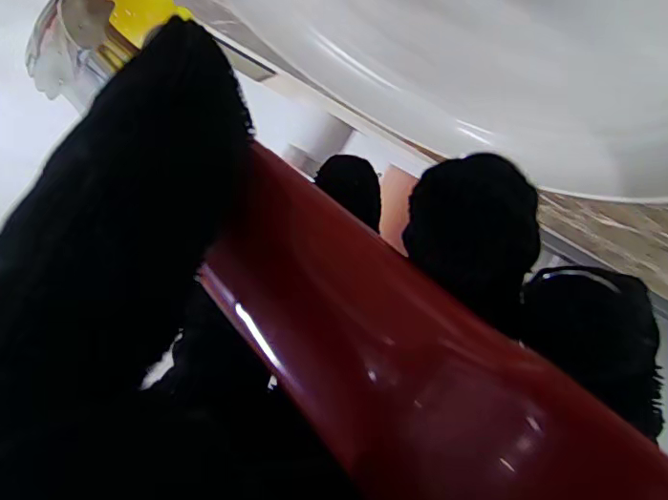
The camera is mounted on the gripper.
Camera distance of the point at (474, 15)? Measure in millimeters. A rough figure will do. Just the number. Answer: 223
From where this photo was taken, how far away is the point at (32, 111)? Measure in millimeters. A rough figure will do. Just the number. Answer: 517
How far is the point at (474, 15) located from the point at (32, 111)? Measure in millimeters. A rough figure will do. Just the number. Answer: 484
